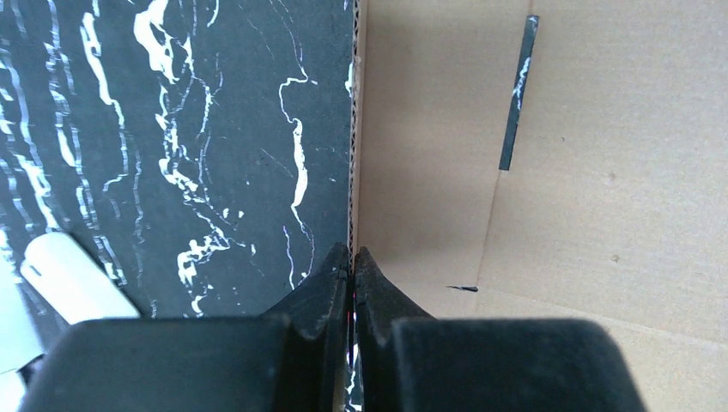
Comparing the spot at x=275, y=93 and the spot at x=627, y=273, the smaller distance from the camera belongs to the spot at x=627, y=273.
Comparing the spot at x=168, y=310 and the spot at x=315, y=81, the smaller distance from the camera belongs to the spot at x=315, y=81.
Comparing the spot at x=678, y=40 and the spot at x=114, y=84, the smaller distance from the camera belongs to the spot at x=678, y=40.
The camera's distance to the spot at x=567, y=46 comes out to 135 mm.
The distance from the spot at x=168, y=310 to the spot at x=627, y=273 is 302 mm.
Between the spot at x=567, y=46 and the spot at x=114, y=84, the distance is 249 mm.
